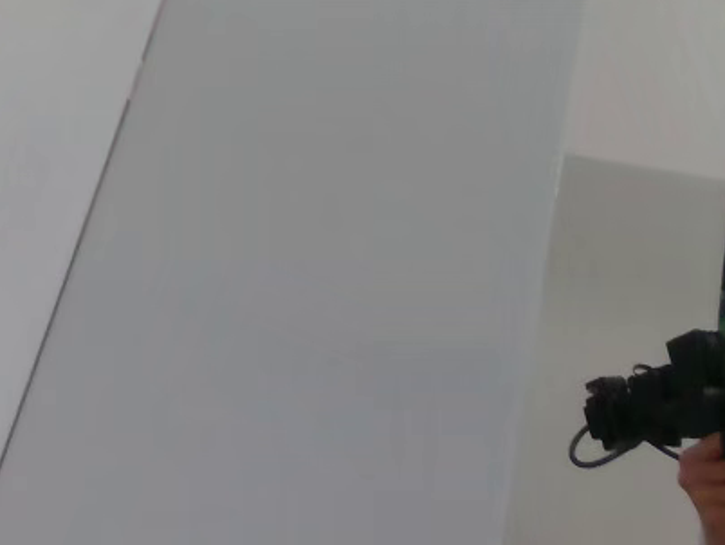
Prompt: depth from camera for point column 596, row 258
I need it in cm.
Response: 203.5 cm

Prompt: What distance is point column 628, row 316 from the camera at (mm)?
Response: 1995 mm

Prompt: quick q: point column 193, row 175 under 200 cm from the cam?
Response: yes

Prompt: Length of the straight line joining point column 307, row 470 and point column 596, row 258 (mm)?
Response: 1249 mm

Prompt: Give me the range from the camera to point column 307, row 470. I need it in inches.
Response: 35.3 in

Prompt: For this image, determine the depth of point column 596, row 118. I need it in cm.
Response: 213.5 cm

